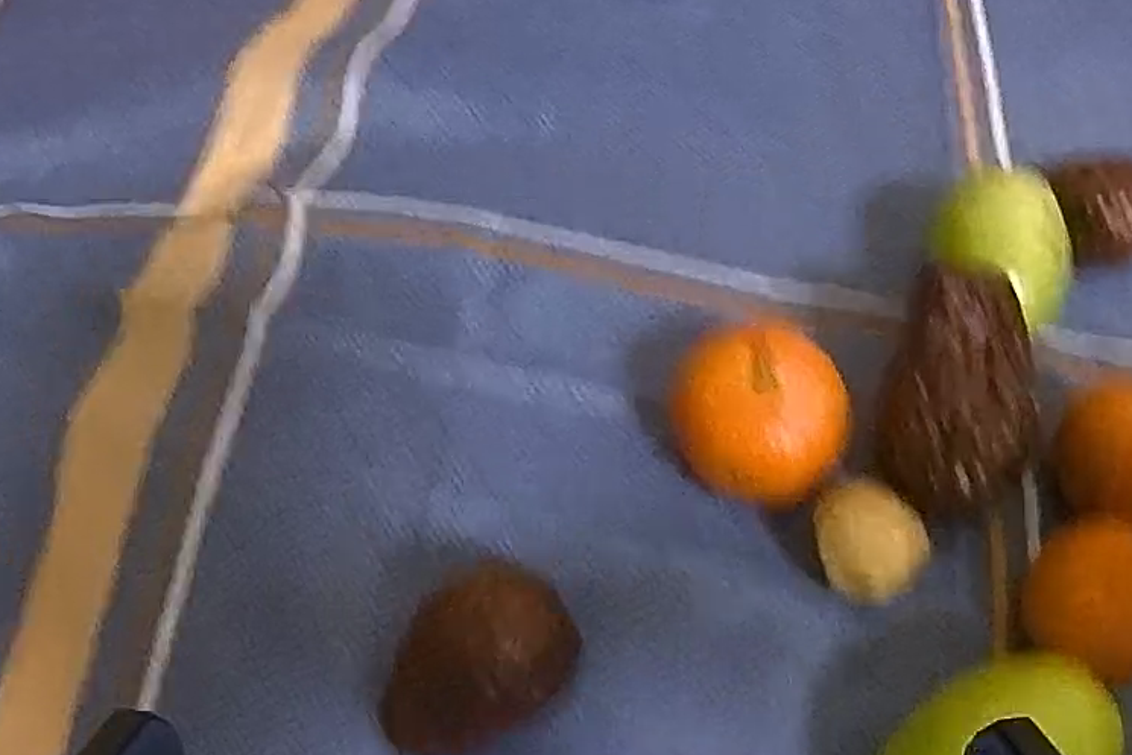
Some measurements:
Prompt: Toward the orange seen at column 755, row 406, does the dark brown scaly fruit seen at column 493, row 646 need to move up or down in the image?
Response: up

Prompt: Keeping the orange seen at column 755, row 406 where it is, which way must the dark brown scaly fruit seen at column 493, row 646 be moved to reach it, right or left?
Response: right

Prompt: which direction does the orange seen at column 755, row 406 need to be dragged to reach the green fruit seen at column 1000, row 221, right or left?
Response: right

